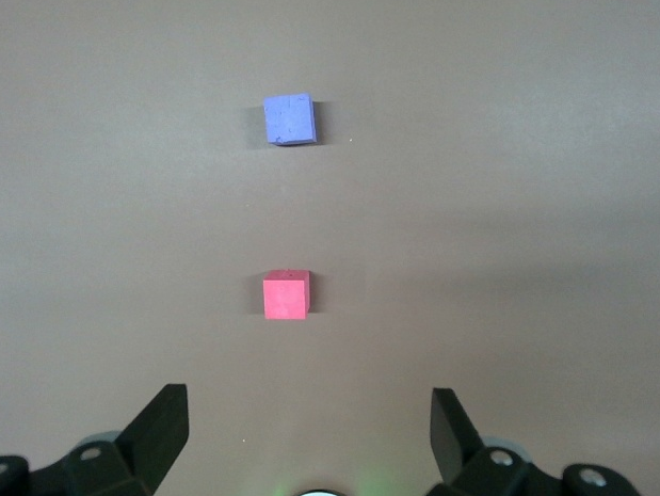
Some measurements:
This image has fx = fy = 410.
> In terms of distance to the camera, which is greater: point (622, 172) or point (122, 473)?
point (622, 172)
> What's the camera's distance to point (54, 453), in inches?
approximately 28.9 in
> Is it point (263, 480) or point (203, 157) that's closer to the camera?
point (203, 157)
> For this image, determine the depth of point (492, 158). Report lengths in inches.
approximately 23.7 in
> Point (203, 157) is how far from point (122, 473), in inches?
approximately 22.8 in
